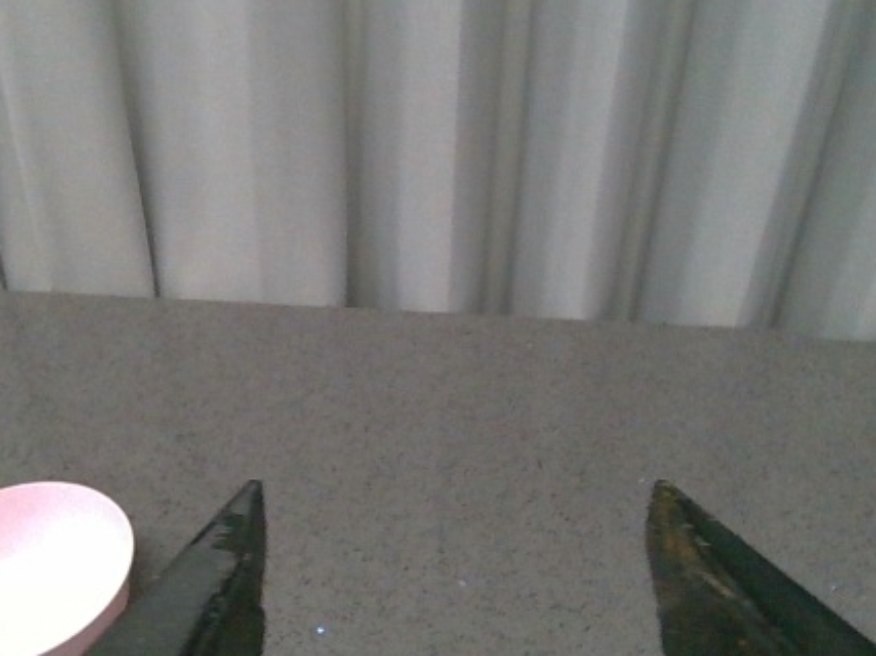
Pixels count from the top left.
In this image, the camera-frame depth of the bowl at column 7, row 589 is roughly 0.448 m.
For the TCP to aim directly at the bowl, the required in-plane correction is 0.211 m to the left and 0.285 m down.
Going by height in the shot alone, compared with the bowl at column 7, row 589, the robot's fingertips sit higher.
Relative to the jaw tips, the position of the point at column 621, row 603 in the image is lower.
